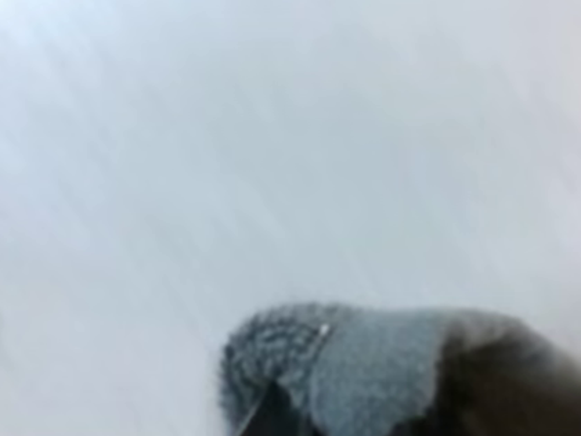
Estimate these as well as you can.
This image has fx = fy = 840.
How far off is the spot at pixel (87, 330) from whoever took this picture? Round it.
47 cm
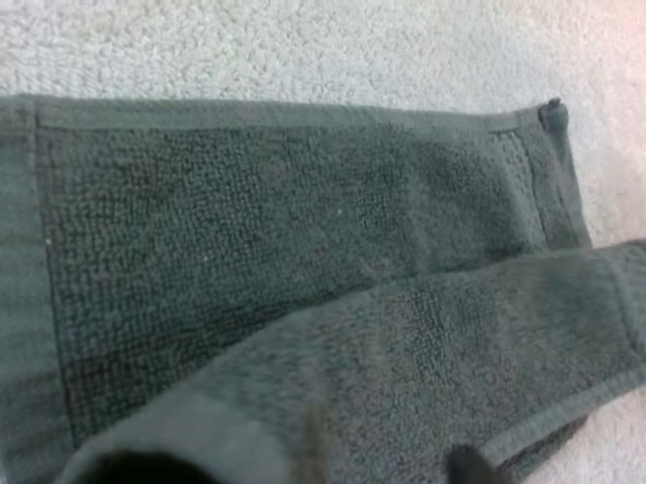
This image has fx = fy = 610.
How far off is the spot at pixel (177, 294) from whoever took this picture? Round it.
11 cm
